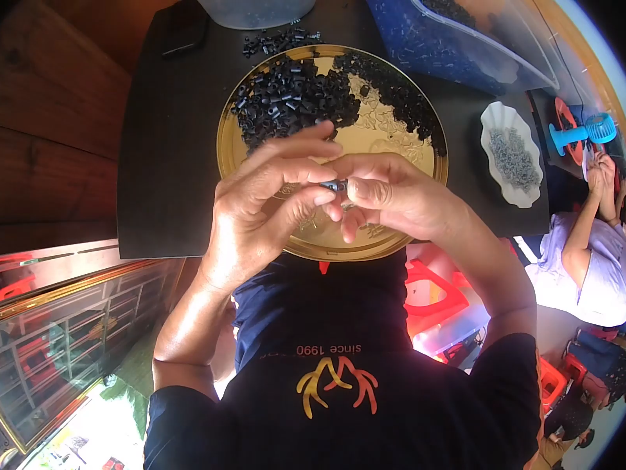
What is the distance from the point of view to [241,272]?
0.188 metres

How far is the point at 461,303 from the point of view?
607mm

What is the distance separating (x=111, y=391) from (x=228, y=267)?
907 mm

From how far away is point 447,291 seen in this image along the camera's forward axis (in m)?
0.690

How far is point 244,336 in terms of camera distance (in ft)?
1.284

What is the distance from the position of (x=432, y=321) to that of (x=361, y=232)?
49.8 centimetres

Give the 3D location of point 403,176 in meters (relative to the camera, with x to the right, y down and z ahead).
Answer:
(0.079, -0.051, 0.196)

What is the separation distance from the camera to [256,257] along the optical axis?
17.9 centimetres

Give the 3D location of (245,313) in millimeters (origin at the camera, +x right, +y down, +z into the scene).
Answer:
(-131, 154, 442)

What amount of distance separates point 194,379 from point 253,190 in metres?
0.255

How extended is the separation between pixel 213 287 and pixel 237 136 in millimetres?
182

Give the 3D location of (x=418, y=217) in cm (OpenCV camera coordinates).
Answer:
(8.9, -1.6, 19.1)

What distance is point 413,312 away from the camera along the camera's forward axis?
2.000 feet

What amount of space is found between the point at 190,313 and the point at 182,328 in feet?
0.119

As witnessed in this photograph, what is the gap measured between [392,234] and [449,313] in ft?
1.622

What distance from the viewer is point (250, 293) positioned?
1.499 feet

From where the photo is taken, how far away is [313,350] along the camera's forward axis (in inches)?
10.96

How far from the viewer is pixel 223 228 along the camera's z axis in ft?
0.533
